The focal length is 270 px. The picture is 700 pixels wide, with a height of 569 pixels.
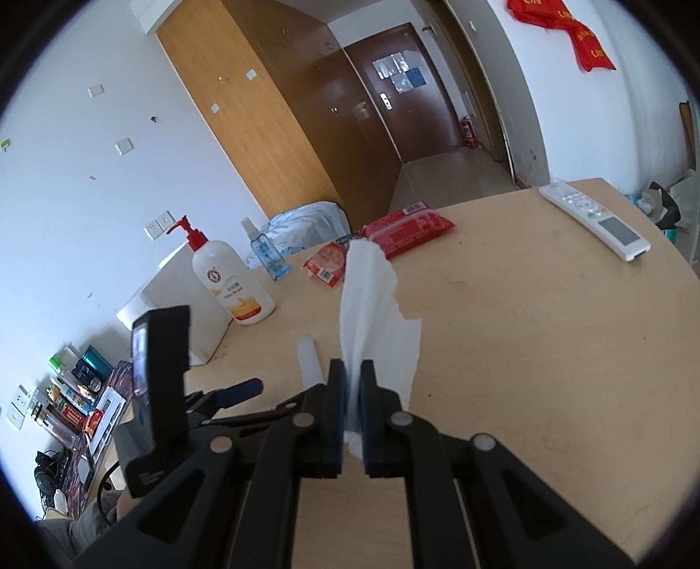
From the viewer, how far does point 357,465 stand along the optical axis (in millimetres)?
169

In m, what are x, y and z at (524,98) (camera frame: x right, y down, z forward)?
(0.905, -1.041, 0.876)

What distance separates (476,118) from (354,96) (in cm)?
141.0

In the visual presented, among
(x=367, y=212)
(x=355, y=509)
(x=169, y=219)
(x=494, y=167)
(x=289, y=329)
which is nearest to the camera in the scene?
(x=355, y=509)

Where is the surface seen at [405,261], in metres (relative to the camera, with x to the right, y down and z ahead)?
(0.069, -0.047, 0.335)

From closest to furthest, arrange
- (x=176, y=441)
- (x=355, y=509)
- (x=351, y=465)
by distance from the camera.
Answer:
1. (x=176, y=441)
2. (x=355, y=509)
3. (x=351, y=465)

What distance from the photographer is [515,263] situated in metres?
0.241

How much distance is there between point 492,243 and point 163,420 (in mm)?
344

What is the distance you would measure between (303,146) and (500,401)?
1625mm

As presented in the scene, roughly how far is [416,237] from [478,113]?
113.36 inches

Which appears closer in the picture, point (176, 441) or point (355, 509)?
point (176, 441)

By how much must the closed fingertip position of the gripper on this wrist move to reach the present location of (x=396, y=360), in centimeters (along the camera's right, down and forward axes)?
(2.3, -0.4, 0.9)

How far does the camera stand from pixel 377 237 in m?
0.350

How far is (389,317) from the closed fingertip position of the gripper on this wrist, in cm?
4.0

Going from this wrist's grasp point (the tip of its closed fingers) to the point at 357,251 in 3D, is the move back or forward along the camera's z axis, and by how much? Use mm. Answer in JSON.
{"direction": "forward", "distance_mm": 35}

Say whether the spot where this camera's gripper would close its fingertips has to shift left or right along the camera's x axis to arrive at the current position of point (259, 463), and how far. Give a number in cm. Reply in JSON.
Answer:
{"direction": "left", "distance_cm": 2.4}

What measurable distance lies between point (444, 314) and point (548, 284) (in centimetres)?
10.9

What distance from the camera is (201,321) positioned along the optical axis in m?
0.386

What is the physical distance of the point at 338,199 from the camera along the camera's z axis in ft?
5.280

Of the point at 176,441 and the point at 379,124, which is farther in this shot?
the point at 379,124

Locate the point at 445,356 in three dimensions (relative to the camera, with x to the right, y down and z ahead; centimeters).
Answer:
(7.8, 4.8, 20.8)

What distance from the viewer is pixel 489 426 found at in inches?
5.79

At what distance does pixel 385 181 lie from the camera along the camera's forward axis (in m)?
2.538

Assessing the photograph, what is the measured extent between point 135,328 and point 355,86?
11.349 ft

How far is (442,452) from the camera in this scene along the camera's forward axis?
61 mm

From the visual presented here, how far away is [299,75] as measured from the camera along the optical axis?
1381 millimetres

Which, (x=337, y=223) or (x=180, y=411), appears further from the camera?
(x=337, y=223)
